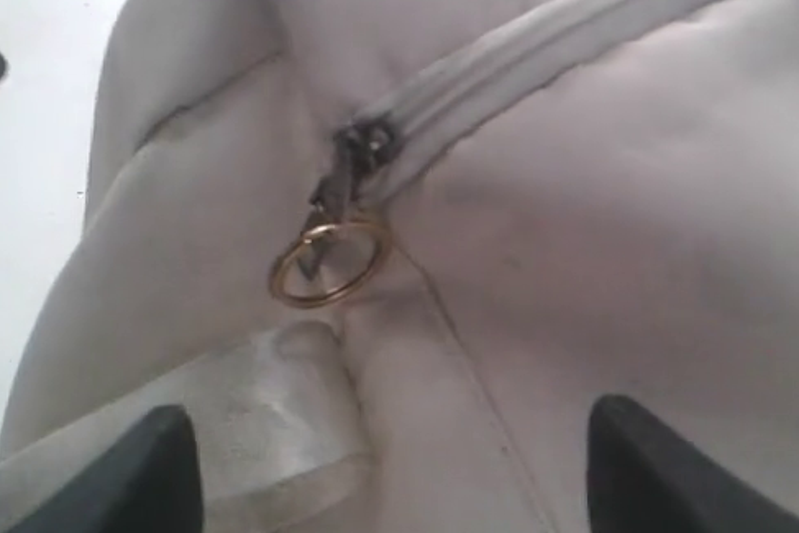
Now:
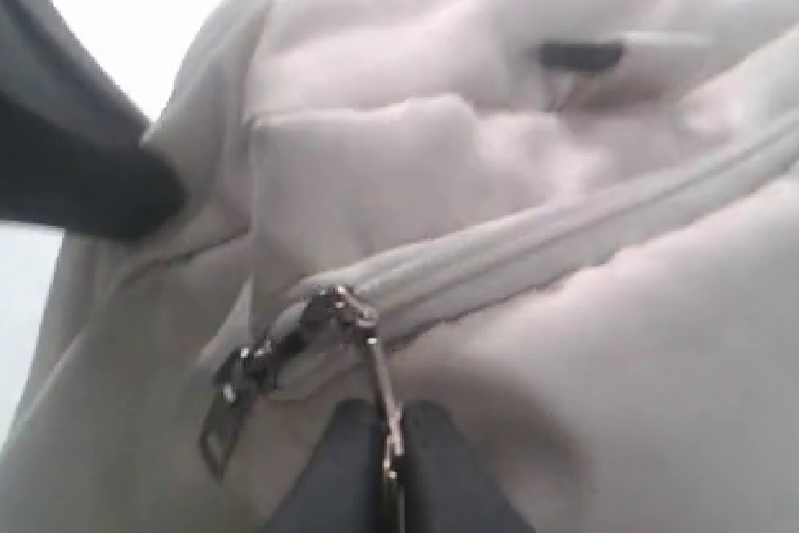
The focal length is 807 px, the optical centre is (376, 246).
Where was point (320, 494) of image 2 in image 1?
on the gripper
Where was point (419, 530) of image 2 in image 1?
on the gripper
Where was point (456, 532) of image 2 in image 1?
on the gripper
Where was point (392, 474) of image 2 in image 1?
on the gripper
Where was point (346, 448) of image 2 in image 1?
on the gripper
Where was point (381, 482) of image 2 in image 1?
on the gripper
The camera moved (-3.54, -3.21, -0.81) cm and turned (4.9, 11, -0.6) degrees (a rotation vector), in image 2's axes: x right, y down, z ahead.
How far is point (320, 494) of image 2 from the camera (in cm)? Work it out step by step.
Same point in image 1: it moves with the camera, so can't triangulate
Estimated depth: about 9.0 cm
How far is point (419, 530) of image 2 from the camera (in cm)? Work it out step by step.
Same point in image 1: it moves with the camera, so can't triangulate
Estimated depth: about 8.5 cm
